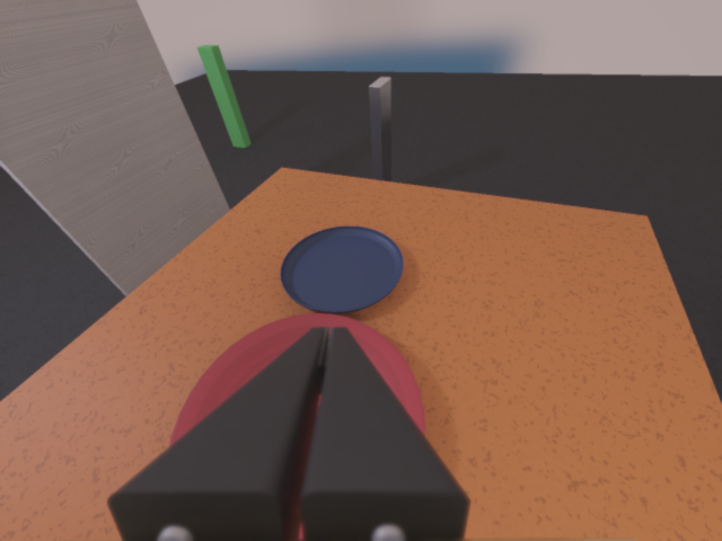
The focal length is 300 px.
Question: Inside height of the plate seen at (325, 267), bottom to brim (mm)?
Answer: approximately 11 millimeters

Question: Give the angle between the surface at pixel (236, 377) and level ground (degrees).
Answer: approximately 17°

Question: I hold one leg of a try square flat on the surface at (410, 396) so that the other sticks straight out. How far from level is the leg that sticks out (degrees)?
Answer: approximately 75°

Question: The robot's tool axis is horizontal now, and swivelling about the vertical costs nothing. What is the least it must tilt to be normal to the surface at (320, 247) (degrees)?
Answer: approximately 89°

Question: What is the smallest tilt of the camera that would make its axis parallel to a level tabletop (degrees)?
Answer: approximately 45°

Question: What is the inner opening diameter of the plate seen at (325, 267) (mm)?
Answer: approximately 160 millimeters

